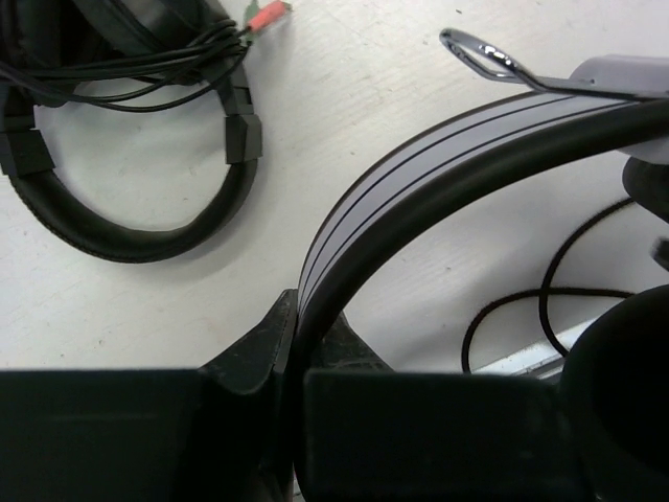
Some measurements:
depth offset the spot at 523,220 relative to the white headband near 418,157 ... 16 centimeters
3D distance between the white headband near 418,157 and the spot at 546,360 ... 23 centimeters
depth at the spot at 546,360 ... 26 centimeters
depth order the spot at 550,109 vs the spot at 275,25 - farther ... the spot at 275,25
